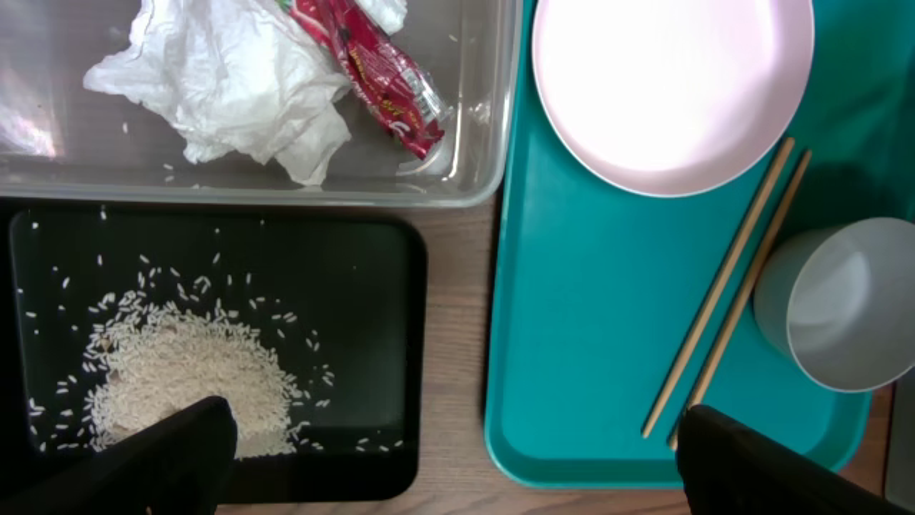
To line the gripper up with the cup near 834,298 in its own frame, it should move 286 mm to the right and 108 mm down.
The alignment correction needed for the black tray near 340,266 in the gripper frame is 79 mm to the left and 69 mm down.
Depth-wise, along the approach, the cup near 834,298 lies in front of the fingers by 231 mm.
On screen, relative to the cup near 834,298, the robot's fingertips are lower.
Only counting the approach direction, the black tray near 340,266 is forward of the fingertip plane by 207 mm.
